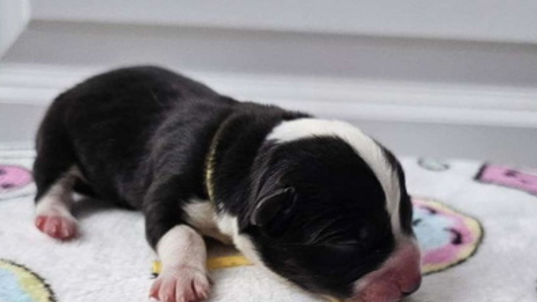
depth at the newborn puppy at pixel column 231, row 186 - 17 inches
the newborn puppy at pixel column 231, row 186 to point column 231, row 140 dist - 1 inch
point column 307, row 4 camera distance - 23 inches
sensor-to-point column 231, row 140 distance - 18 inches
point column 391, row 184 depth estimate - 16 inches
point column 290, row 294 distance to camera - 17 inches
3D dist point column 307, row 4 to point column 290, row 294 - 8 inches
